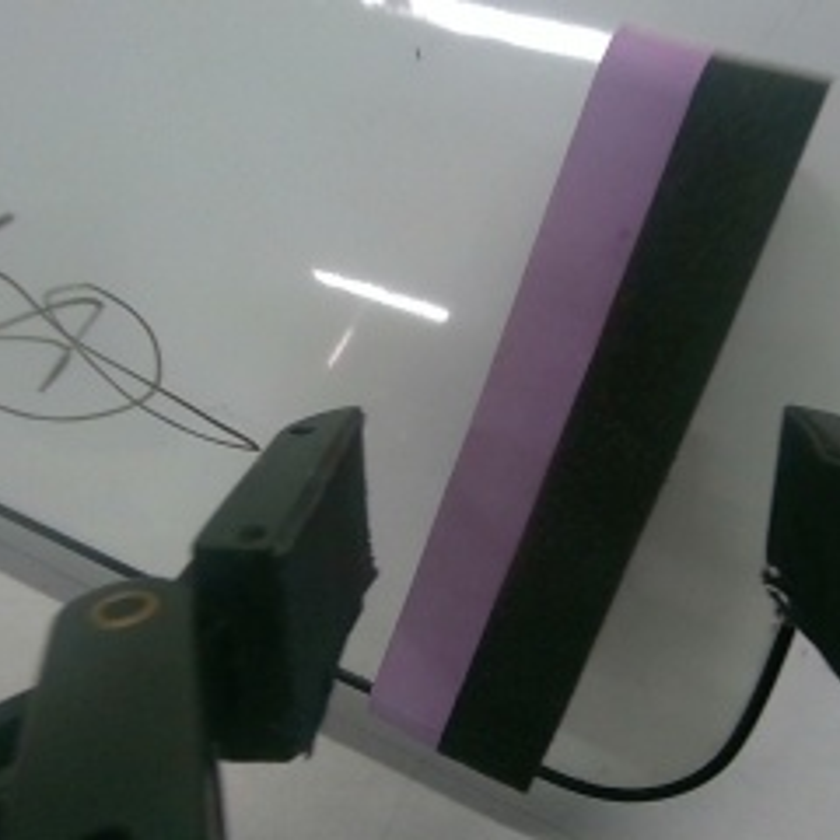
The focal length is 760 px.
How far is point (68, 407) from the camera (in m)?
0.187
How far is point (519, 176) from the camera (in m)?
0.148
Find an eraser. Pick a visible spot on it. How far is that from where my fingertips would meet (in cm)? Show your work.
Where the fingertips would meet: at (562, 463), depth: about 11.2 cm
Eraser: at (603, 383), depth: about 11.8 cm
Ahead = object depth - fingertip depth = 11.8 - 11.2 = 0.6 cm
Right of the fingertips: about 0.7 cm
Down from the fingertips: about -1.2 cm
Distance = sqrt(ahead^2 + right^2 + down^2) = sqrt(0.6^2 + 0.7^2 + (-1.2)^2) = 1.5 cm
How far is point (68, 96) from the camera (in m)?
0.177
